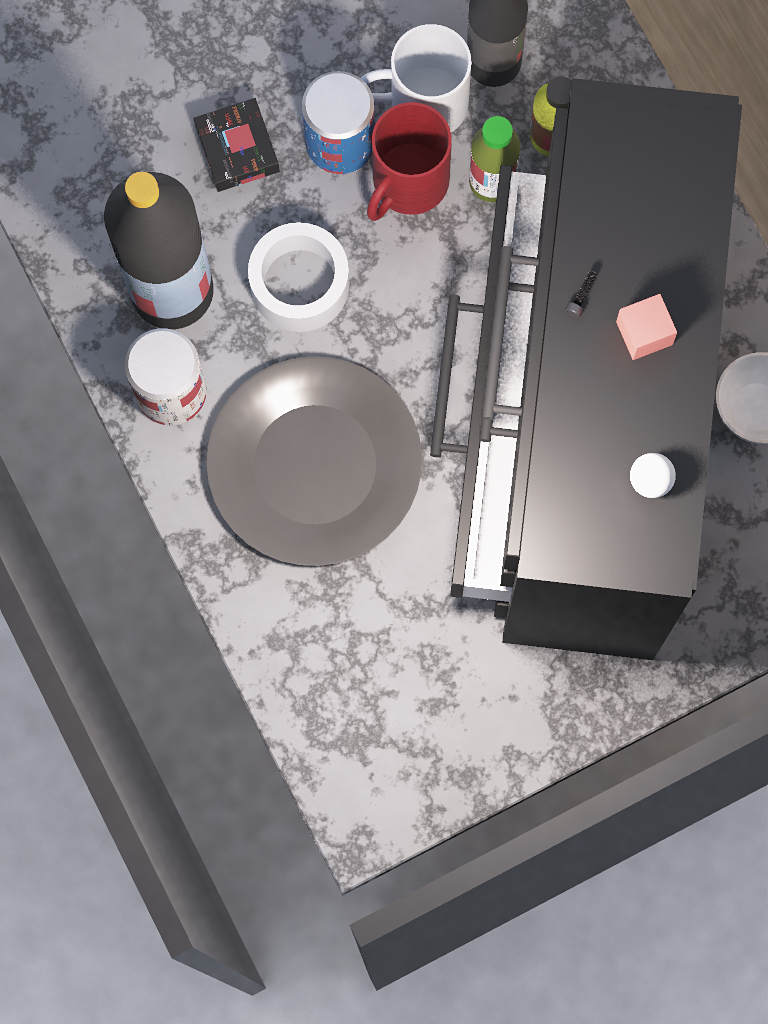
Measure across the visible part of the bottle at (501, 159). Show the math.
Real span ≈ 4.8 cm
Opposite edges: (471, 157), (518, 161)
Apparent span = √((518 − 471)² + (161 − 157)²) = 47 px
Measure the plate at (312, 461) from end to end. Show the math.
Real span ≈ 21.9 cm
Opposite edges: (207, 461), (421, 461)
Apparent span = 421 − 207 = 214 px
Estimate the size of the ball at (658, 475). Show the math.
Real span ≈ 3.9 cm
Opposite edges: (630, 475), (675, 475)
Apparent span = 675 − 630 = 45 px
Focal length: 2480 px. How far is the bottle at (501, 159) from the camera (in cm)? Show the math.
Distance = focal length × real span ÷ apparent span = 2480 × 4.8 ÷ 47 = 253.3 cm
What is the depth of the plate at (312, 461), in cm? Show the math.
Distance = focal length × real span ÷ apparent span = 2480 × 21.9 ÷ 214 = 253.8 cm
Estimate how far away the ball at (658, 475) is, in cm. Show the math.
Distance = focal length × real span ÷ apparent span = 2480 × 3.9 ÷ 45 = 214.9 cm
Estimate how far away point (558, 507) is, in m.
2.199
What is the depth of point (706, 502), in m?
2.552
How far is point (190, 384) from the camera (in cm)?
247.3
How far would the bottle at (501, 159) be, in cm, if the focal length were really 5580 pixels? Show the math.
Distance = focal length × real span ÷ apparent span = 5580 × 4.8 ÷ 47 = 569.9 cm
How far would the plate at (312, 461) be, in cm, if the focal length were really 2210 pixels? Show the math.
Distance = focal length × real span ÷ apparent span = 2210 × 21.9 ÷ 214 = 226.2 cm
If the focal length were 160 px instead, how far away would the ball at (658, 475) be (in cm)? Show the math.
Distance = focal length × real span ÷ apparent span = 160 × 3.9 ÷ 45 = 13.9 cm
